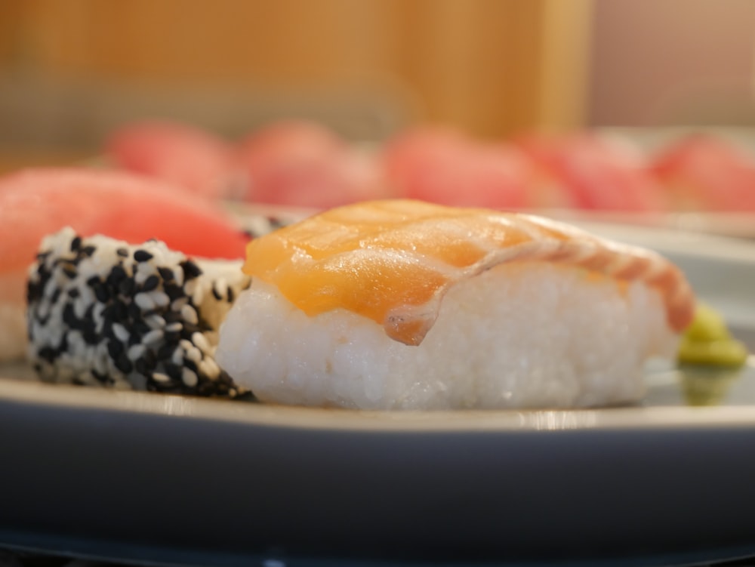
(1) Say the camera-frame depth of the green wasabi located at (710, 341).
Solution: around 21.5 cm
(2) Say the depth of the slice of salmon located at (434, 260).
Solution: around 16.8 cm
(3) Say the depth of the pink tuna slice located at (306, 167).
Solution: around 38.6 cm
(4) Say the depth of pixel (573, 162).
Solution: around 40.3 cm
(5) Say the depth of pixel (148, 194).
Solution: around 21.0 cm
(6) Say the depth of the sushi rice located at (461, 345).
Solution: around 17.7 cm
